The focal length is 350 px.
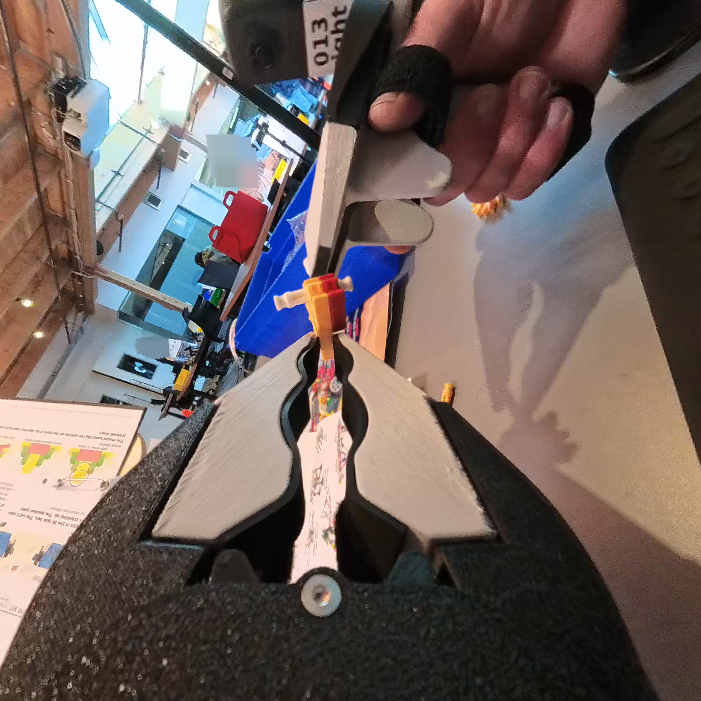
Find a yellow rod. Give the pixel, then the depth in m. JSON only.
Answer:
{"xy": [448, 392], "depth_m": 0.233}

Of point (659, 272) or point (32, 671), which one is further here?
point (659, 272)

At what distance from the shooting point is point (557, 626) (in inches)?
1.99

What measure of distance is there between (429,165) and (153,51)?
709.6 cm

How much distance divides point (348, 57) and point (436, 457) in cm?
16.1

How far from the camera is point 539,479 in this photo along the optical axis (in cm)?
16.7

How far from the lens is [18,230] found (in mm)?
4267

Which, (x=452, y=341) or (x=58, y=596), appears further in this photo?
(x=452, y=341)

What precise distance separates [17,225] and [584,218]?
6.051m

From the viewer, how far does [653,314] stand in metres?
0.151

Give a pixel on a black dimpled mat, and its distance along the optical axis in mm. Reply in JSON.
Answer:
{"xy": [698, 274], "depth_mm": 139}

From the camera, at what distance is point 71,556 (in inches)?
2.16

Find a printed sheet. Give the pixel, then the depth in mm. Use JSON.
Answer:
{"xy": [27, 474], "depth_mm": 413}

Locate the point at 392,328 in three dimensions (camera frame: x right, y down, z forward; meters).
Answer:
(0.039, -0.019, 0.340)

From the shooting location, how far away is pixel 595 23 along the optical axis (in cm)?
17.1

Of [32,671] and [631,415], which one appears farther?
[631,415]

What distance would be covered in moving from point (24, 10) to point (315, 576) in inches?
207.34

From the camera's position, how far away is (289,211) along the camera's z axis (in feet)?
1.867

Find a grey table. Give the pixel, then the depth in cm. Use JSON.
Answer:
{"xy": [542, 363], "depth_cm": 19.3}

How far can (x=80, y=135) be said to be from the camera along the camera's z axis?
3.334 metres

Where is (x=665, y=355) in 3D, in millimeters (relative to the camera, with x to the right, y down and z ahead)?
(120, 3, 142)
